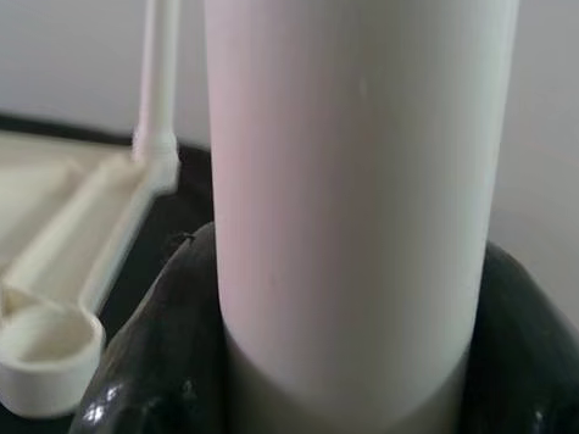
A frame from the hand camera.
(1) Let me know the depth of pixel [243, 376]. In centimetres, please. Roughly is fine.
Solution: 6 centimetres
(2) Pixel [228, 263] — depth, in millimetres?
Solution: 62 millimetres
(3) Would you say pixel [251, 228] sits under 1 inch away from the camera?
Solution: no
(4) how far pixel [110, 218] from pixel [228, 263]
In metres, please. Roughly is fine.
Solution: 0.46 metres
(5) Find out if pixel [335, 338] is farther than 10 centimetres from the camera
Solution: no
